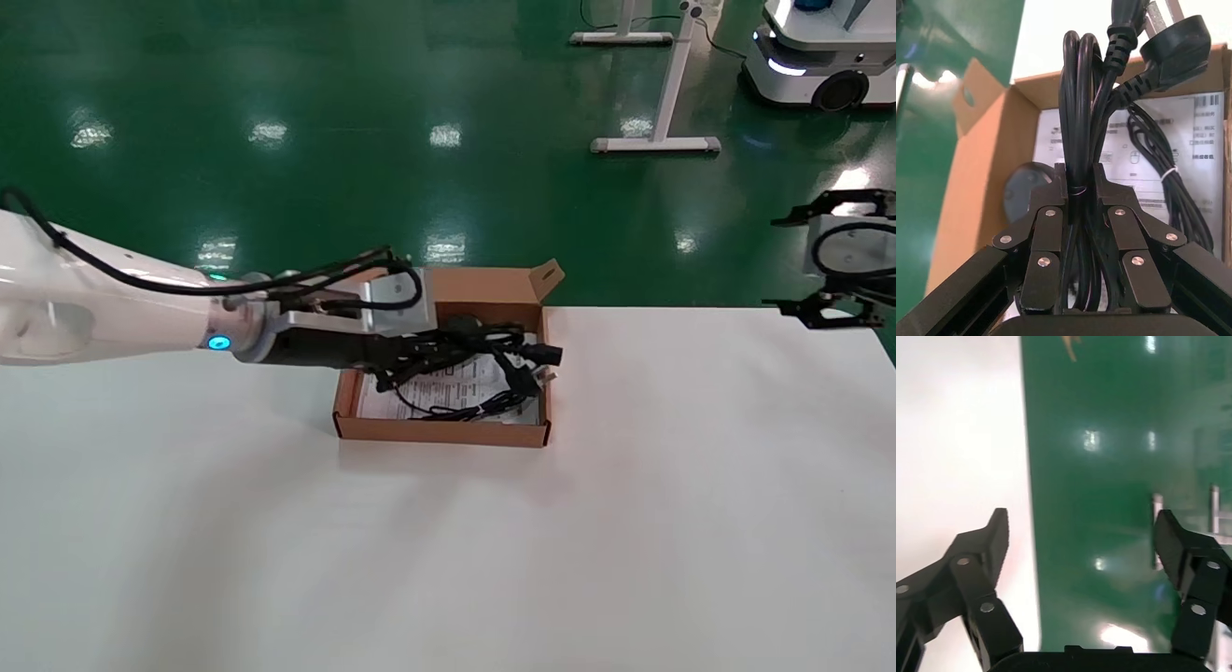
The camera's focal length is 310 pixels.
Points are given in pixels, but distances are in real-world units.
Operator: What's the straight distance from the spot at pixel (906, 282) over to the spot at pixel (903, 261)? Answer in a sentence.
Robot: The vector from the spot at pixel (906, 282) to the spot at pixel (903, 261) has a length of 0.10 m.
Operator: How far off is the spot at pixel (976, 39) from whoever took this picture? Answer in a sentence.
Robot: Relative to the camera, the spot at pixel (976, 39) sits at a depth of 1.58 m.
Operator: In this image, is the spot at pixel (919, 82) over 4 m away from the camera?
Robot: No.
Operator: Please identify which of the spot at pixel (915, 77) and the spot at pixel (906, 282) is nearest the camera. Answer in a sentence.
Robot: Between the spot at pixel (906, 282) and the spot at pixel (915, 77), the nearer to the camera turns out to be the spot at pixel (906, 282).
